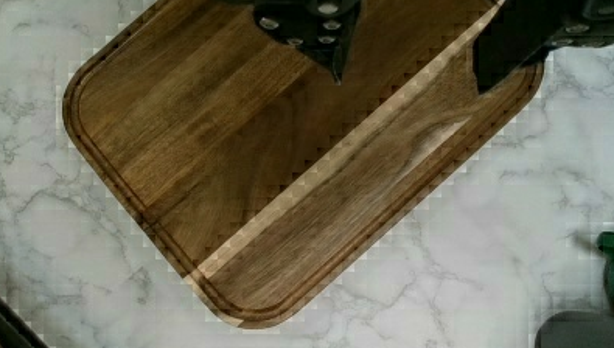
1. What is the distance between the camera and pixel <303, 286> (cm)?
The camera is 42.8 cm from pixel <303, 286>.
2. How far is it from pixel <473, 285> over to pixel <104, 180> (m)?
Estimated: 0.351 m.
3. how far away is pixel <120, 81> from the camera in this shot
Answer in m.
Looks like 0.464 m.
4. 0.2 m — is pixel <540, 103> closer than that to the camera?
no
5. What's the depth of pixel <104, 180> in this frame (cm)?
The camera is 45.2 cm from pixel <104, 180>.
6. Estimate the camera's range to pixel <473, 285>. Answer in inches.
It's about 17.0 in away.
